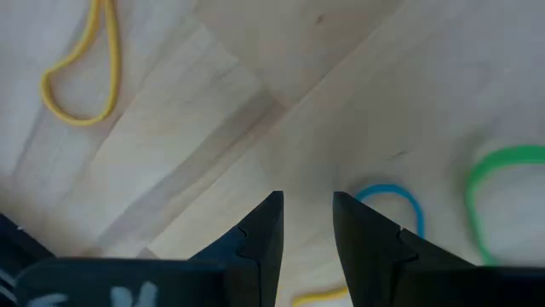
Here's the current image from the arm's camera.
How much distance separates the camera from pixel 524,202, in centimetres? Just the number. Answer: 9.4
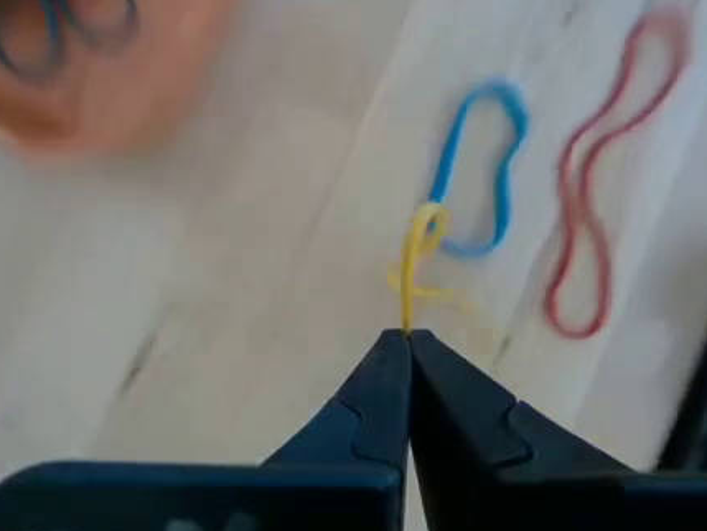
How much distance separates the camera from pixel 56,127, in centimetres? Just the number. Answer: 19.7
